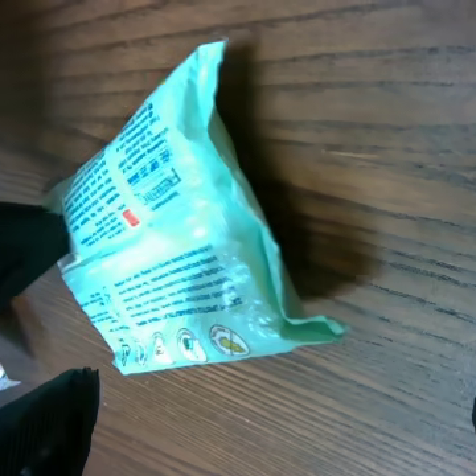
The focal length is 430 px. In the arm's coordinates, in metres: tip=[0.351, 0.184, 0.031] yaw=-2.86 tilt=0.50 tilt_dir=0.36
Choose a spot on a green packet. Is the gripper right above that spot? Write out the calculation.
Green packet: at (176, 277)
Spot straight below the gripper: (332, 331)
Offset right in the picture ≈ -0.048 m
Offset up in the picture ≈ 0.006 m
Picture right, in the arm's axes = (cos(yaw), sin(yaw)) = (cos(-2.86), sin(-2.86)) = (-0.961, -0.278)
Picture up, in the arm's axes = (-sin(yaw), cos(yaw)) = (0.278, -0.961)
Move = offset right * picture right + offset up * picture up = -0.048 * (-0.961, -0.278) + 0.006 * (0.278, -0.961) = (0.048, 0.008) m
Goal = tip + move = (0.351, 0.184) + (0.048, 0.008) = (0.399, 0.192) m
Distance to move = sqrt(0.048^2 + 0.008^2) = 0.049 m
Lined up (within 0.02 m)? 0.049 >= 0.02, so no
